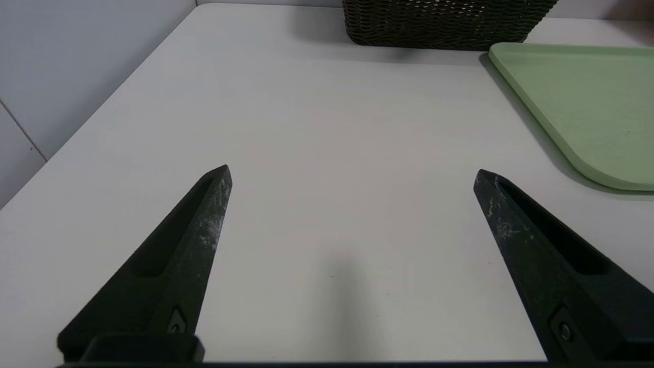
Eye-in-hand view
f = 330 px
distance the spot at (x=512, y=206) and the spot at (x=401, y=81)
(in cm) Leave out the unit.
30.0
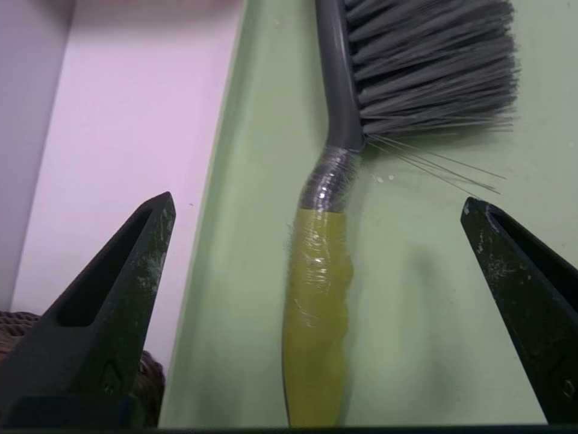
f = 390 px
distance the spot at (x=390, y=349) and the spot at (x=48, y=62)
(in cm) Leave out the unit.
30.8
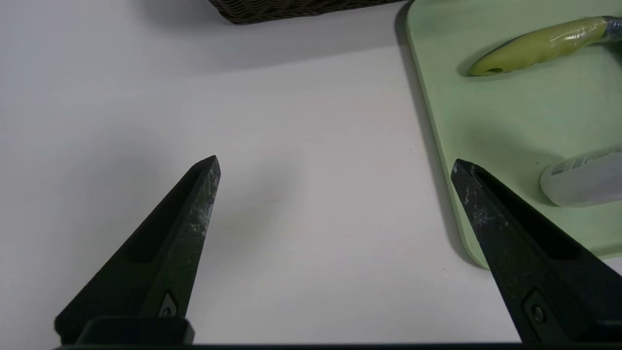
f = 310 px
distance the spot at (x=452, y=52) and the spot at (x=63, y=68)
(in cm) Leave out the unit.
37.9
